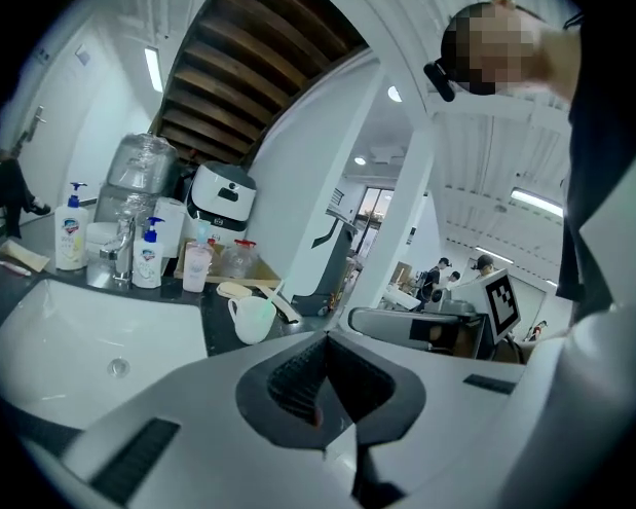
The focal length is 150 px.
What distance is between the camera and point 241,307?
287 mm

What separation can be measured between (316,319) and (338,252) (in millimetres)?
721

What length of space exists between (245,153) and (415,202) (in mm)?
2147

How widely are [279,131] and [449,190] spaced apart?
2.972m

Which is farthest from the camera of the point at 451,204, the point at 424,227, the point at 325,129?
the point at 424,227

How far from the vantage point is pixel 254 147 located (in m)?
1.736

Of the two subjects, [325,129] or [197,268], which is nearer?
[197,268]

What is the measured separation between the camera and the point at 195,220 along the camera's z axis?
99.8 cm

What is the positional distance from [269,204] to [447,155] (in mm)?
2441

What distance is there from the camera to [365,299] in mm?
1425

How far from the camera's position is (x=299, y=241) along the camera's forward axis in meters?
0.897

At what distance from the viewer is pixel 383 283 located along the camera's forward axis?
1.370 meters

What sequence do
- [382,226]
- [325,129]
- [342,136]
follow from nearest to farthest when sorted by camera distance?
[342,136] < [325,129] < [382,226]

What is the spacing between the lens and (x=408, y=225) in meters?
1.306

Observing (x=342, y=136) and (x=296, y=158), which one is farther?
(x=296, y=158)

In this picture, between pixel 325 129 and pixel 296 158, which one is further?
pixel 296 158

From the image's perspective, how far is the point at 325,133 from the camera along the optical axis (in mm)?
948

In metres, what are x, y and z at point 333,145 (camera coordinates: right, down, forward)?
(0.093, -0.690, 0.858)

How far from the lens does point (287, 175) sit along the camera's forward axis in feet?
3.818

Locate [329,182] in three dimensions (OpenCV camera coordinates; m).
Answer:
(0.064, -0.422, 0.857)

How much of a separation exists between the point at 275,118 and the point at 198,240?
1.830m

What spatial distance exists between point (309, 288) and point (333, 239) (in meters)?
0.490

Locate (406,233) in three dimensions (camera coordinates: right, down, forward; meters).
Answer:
(0.827, -0.193, 1.325)
